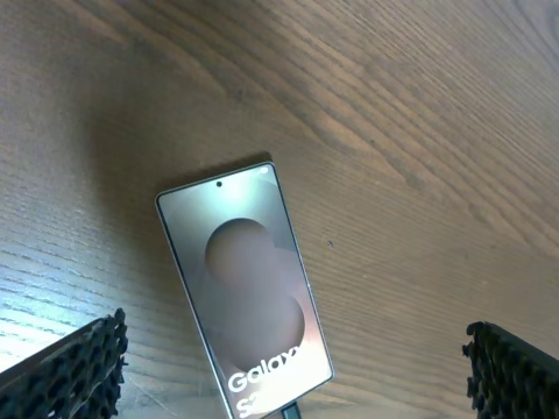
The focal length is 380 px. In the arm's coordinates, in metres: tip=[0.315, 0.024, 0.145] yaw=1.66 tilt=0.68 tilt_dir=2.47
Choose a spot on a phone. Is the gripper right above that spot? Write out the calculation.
Phone: at (224, 213)
Spot straight below the gripper: (183, 268)
Gap right in the image ≈ 0.024 m
Gap up in the image ≈ 0.034 m
Image right, in the arm's axes = (cos(yaw), sin(yaw)) = (cos(1.66), sin(1.66)) = (-0.089, 0.996)
Image up, in the arm's axes = (-sin(yaw), cos(yaw)) = (-0.996, -0.089)
Move = gap right * image right + gap up * image up = 0.024 * (-0.089, 0.996) + 0.034 * (-0.996, -0.089) = (-0.036, 0.021) m
New position = tip + move = (0.315, 0.024) + (-0.036, 0.021) = (0.279, 0.045) m
Distance to move = sqrt((-0.036)^2 + 0.021^2) = 0.042 m
Lined up (within 0.02 m)? 0.042 >= 0.02, so no
